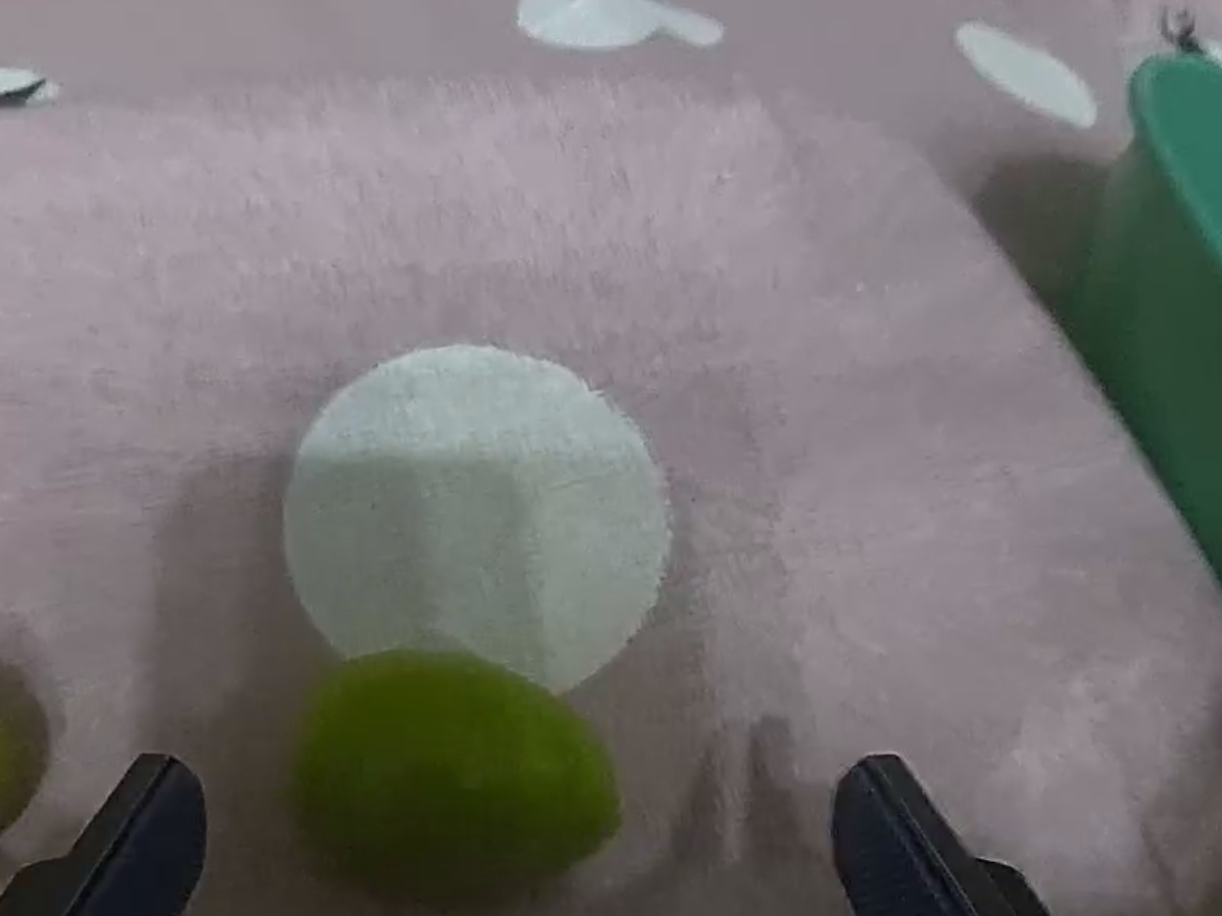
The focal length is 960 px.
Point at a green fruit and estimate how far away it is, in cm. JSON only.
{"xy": [446, 775], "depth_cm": 11.6}
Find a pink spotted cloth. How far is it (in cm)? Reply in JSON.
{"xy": [558, 3], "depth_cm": 26.1}
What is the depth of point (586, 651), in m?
0.15
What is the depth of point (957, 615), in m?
0.15
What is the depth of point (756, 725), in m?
0.15
